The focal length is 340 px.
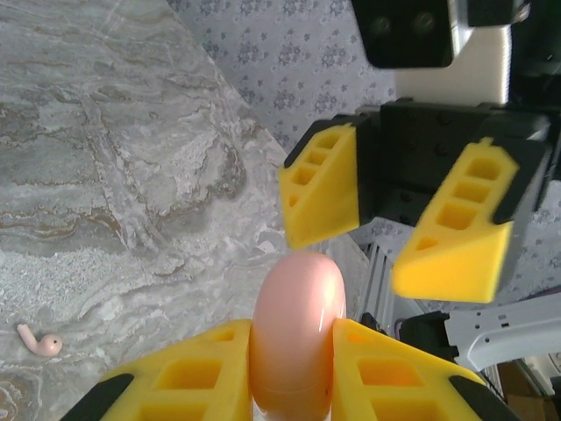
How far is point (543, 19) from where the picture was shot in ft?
0.56

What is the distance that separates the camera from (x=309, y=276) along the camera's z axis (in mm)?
83

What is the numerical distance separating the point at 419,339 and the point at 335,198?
0.33 metres

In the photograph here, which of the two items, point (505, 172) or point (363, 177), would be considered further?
point (363, 177)

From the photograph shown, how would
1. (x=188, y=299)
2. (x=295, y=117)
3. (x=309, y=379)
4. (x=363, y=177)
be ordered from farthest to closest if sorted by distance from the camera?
(x=295, y=117) → (x=188, y=299) → (x=363, y=177) → (x=309, y=379)

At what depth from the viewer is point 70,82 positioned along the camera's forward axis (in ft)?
1.26

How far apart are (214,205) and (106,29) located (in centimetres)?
28.5

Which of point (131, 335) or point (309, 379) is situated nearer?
point (309, 379)

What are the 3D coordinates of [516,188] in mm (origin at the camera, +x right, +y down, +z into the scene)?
(78, -7, 111)

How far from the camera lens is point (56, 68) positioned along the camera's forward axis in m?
0.38

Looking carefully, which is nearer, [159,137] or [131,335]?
[131,335]

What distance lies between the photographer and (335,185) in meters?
0.16

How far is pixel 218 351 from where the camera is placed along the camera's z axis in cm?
7.2

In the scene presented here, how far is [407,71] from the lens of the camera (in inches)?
6.43

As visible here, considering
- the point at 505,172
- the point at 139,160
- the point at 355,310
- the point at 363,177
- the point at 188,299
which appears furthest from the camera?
the point at 355,310

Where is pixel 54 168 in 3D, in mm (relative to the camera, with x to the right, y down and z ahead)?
(-212, -40, 323)

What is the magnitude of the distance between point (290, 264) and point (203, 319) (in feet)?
1.01

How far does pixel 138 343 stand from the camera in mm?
306

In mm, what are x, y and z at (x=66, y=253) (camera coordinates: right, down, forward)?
(-185, 37, 297)

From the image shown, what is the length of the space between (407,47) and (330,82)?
21.30 inches

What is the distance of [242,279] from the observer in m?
0.43

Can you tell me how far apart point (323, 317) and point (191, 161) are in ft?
1.37

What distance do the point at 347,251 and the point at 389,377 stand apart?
2.032 ft
